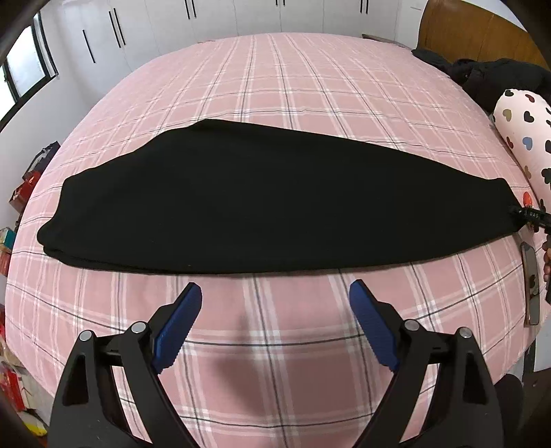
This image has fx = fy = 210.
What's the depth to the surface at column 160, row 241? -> ~20.5 cm
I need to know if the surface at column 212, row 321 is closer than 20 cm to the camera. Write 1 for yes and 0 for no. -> 1
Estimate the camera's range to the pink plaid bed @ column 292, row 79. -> ~41.5 cm
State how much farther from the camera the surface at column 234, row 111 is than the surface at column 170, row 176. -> ~9.4 cm
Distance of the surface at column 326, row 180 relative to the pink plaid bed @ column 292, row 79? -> ~34.3 cm
